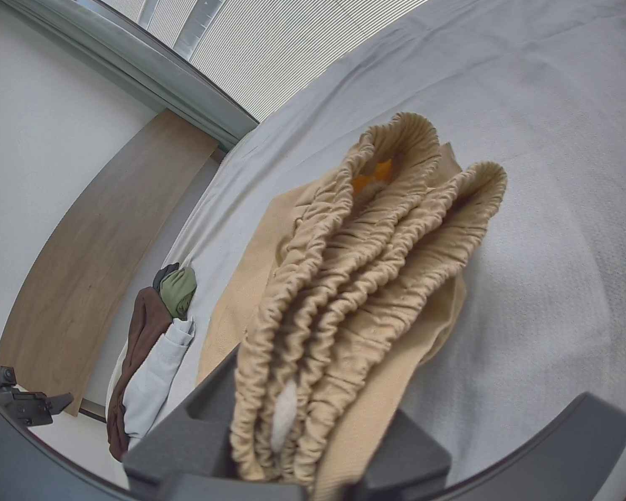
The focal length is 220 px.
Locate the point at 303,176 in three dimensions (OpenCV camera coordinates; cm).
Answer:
(-1.2, -10.7, 30.4)

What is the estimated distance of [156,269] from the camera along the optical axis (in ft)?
2.577

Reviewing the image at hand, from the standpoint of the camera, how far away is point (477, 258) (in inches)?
4.38

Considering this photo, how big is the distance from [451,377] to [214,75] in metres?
1.331

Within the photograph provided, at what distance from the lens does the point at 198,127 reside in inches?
38.92

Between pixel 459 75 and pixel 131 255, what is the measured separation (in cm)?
108.2

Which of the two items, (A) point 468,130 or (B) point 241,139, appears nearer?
(A) point 468,130

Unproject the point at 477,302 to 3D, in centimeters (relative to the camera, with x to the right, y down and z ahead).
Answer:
(8.8, 2.9, 10.1)

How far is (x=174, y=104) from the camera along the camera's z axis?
84.2cm

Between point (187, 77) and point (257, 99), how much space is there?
1.252ft

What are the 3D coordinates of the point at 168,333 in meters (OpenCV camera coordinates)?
(-0.242, 0.148, 0.314)

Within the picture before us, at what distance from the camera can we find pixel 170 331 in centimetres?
31.4

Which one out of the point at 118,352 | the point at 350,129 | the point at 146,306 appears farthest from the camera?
the point at 118,352

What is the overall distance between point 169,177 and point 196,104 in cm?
41.4

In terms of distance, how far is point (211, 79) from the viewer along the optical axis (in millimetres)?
847

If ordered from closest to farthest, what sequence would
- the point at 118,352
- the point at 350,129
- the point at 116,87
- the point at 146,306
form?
the point at 350,129 → the point at 146,306 → the point at 118,352 → the point at 116,87

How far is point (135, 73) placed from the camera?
0.657 metres

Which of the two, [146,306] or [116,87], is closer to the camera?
[146,306]

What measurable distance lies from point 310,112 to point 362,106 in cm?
21.7

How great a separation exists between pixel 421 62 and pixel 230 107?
100.2cm

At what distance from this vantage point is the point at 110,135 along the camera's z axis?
71.1 centimetres

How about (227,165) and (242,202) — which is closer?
(242,202)

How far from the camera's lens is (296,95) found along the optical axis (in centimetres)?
74.0
